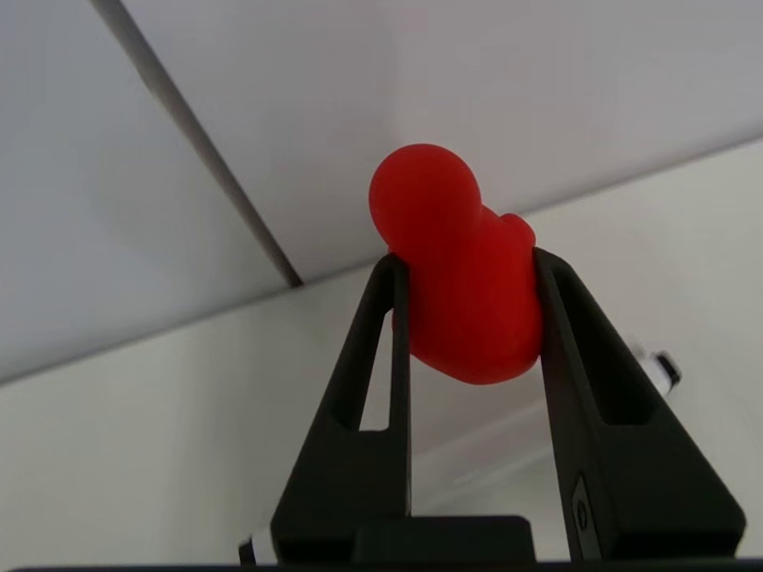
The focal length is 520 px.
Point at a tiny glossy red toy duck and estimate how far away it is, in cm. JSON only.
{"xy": [464, 272], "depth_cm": 11.4}
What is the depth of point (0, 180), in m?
0.15
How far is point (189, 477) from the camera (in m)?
0.19
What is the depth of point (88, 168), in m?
0.15
